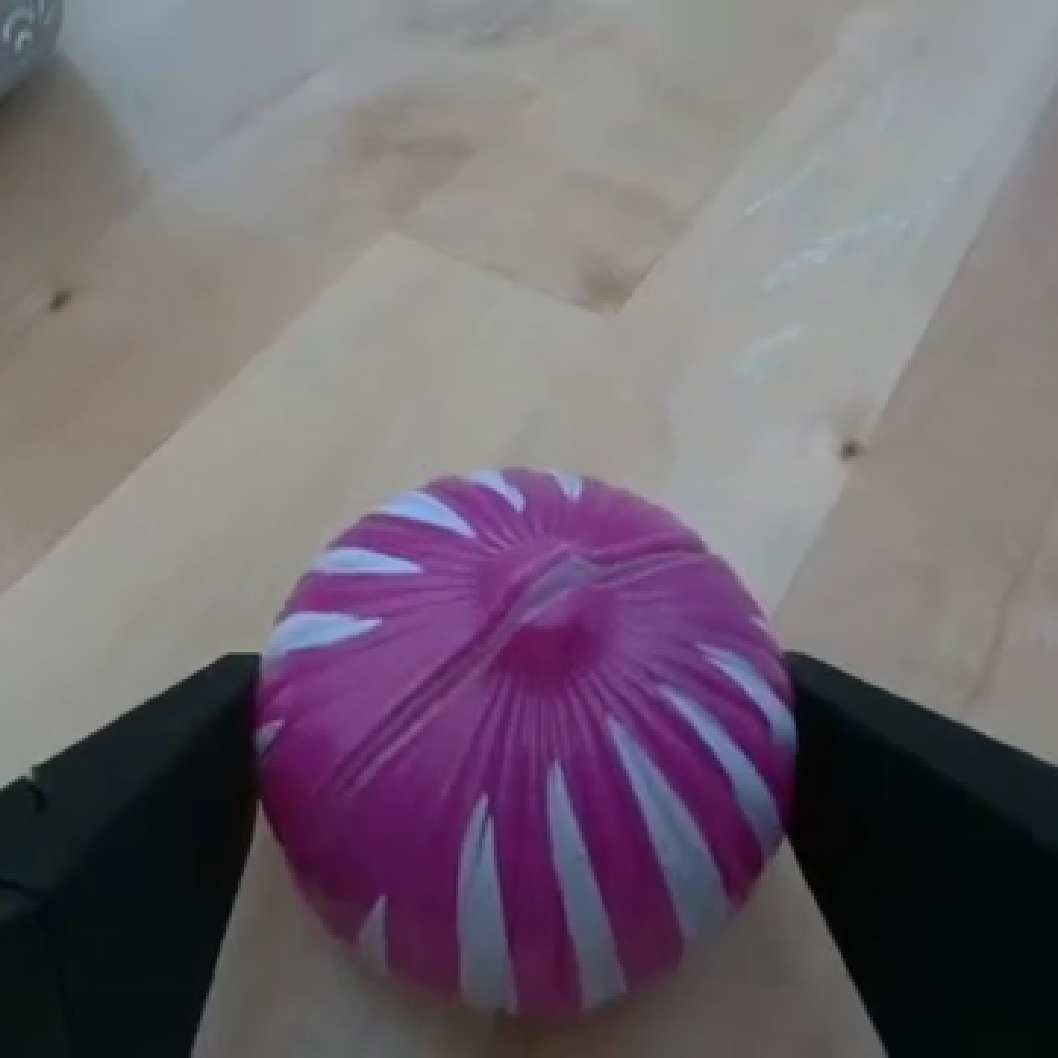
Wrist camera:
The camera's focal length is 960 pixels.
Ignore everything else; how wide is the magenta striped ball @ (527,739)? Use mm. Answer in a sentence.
It measures about 49 millimeters.
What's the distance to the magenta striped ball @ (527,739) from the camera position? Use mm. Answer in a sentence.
That's 79 millimeters.
